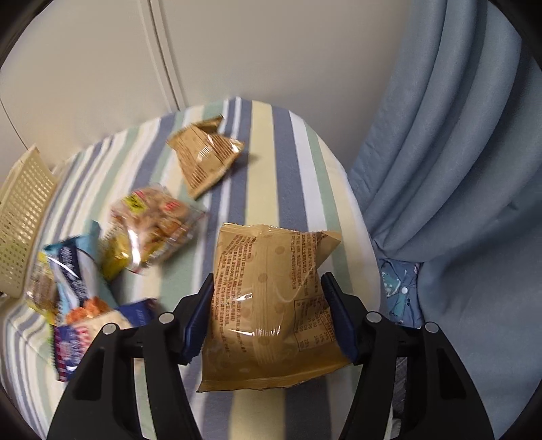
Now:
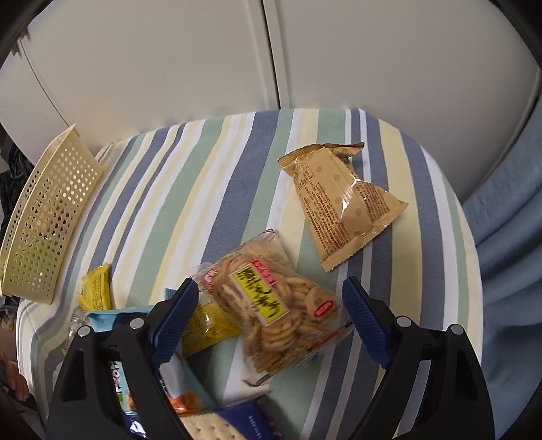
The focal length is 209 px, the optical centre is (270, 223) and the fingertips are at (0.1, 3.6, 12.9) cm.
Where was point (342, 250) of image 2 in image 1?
[203, 184]
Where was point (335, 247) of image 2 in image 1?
[197, 183]
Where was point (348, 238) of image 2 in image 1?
[205, 175]
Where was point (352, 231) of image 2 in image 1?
[207, 169]
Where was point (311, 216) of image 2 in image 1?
[183, 168]
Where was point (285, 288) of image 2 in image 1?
[152, 201]
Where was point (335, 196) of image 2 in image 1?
[193, 149]
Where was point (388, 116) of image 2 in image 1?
[269, 97]
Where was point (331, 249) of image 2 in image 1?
[195, 185]
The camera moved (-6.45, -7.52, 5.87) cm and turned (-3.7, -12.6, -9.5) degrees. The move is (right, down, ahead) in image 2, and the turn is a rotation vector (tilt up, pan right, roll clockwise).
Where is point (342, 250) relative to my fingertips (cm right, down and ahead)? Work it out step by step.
Same point in image 1: (203, 184)
Lens distortion: small
Without the rotation = (203, 184) rotated by (3.7, 12.6, 9.5) degrees = (258, 165)
Parallax in y = 165 - 250 = -85 px
Pixels from centre = 165 - 223 = -58 px
Depth = (focal length * move down - pixels from centre * move ahead) / parallax = (209 * (-7.52) - (-58) * 5.87) / (-85) = (-1571.68 - (-340.46)) / (-85) = -1231.22 / (-85) = 14.5 cm
Right of the camera ≈ 5.3 cm
Down from the camera ≈ 2.0 cm
Offset = (right, down, depth) - fingertips = (5.3, 2.0, 14.5) - (0.1, 3.6, 12.9) = (5.2, -1.6, 1.6) cm
Would the fingertips close on that exact spot? no
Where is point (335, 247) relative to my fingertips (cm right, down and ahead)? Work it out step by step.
Same point in image 1: (197, 183)
Lens distortion: small
Without the rotation = (197, 183) rotated by (3.7, 12.6, 9.5) degrees = (253, 164)
Parallax in y = 164 - 247 = -83 px
Pixels from centre = 164 - 223 = -59 px
Depth = (focal length * move down - pixels from centre * move ahead) / parallax = (209 * (-7.52) - (-59) * 5.87) / (-83) = (-1571.68 - (-346.33)) / (-83) = -1225.35 / (-83) = 14.8 cm
Right of the camera ≈ 4.8 cm
Down from the camera ≈ 1.8 cm
Offset = (right, down, depth) - fingertips = (4.8, 1.8, 14.8) - (0.1, 3.6, 12.9) = (4.7, -1.8, 1.9) cm
Would the fingertips close on that exact spot? no
